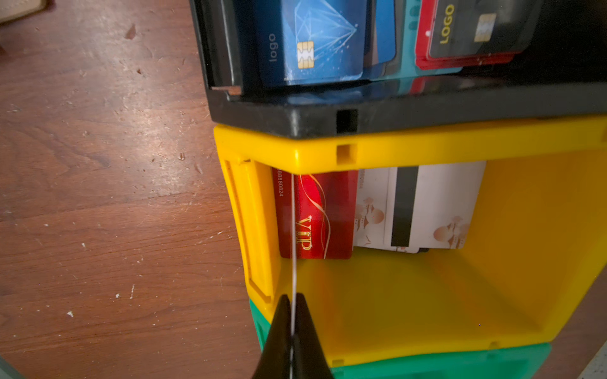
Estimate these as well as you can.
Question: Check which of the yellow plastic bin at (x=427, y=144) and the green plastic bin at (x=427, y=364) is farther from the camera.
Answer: That's the green plastic bin.

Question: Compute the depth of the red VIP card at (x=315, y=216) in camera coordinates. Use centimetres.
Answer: I'd say 15.1 cm.

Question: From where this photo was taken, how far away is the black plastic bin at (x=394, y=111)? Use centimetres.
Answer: Roughly 6.5 cm from the viewpoint.

